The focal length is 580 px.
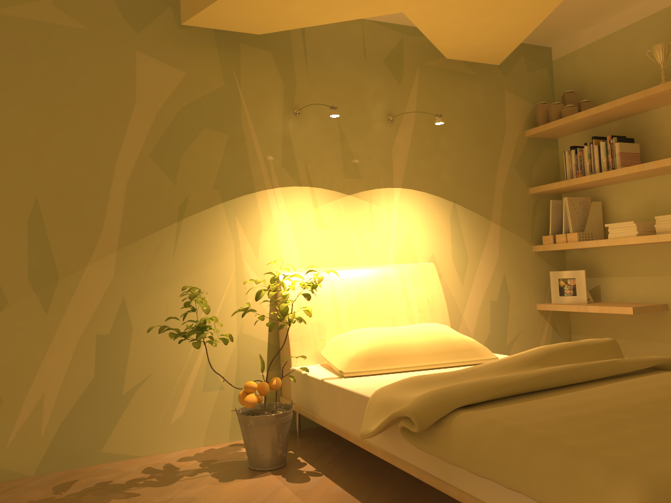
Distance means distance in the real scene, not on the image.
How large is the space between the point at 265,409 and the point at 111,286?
0.98 metres

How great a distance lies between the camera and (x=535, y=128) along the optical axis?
3.94 meters

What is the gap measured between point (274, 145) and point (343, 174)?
442 millimetres

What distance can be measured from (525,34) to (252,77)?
156 cm

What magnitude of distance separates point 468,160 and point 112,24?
2252mm

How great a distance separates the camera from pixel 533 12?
3013 mm

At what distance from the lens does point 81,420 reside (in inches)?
109

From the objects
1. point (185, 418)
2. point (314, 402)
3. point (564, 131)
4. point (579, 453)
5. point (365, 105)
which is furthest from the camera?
point (564, 131)

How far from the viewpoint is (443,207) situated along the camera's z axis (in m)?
3.72

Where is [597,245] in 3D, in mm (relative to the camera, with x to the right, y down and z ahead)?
(1585, -34, 3510)

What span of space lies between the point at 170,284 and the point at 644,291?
2.81 metres

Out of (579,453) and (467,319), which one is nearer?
(579,453)

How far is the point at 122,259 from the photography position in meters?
2.89

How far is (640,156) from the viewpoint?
11.7 ft

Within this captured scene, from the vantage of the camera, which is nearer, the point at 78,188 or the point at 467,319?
the point at 78,188

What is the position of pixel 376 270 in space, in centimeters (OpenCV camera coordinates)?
(24, 11, 340)

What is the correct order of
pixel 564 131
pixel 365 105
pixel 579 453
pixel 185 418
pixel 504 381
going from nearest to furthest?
pixel 579 453, pixel 504 381, pixel 185 418, pixel 365 105, pixel 564 131

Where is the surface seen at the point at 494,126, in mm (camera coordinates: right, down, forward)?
(1073, -847, 3925)

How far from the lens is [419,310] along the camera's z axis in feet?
11.1

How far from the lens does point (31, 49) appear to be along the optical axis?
2.78m

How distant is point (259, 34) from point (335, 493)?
230 cm

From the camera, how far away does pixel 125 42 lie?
9.71 ft
